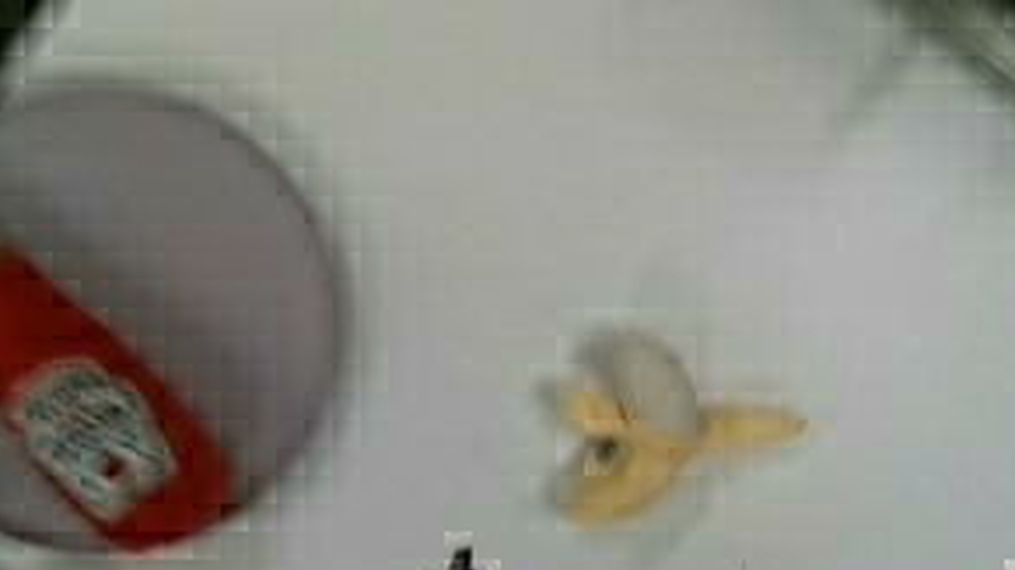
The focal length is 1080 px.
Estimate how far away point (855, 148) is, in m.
0.579
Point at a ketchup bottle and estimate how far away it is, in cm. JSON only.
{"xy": [99, 424], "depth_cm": 49.3}
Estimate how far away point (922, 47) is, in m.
0.585
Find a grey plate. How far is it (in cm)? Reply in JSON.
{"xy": [131, 190], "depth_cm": 54.9}
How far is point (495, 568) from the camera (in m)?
0.558
